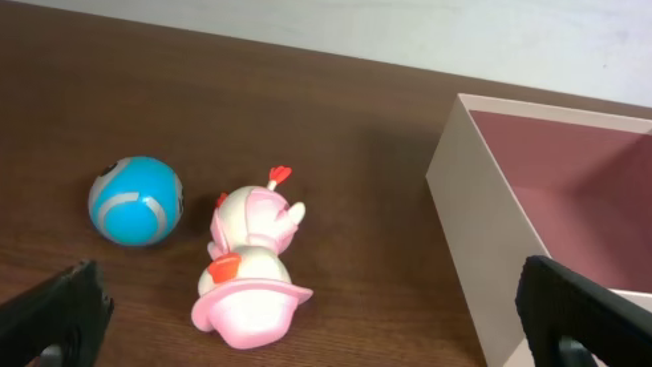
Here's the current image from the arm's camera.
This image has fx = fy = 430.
Q1. What's the distance from my viewpoint to the pink-and-white toy at (250,265)? A rough figure will do. Tell me briefly.
A1. About 238 millimetres.

Q2. Please work out how wide the blue ball toy at (136,201) is. A rough figure will do. Tell me briefly.
A2. Maybe 56 millimetres.

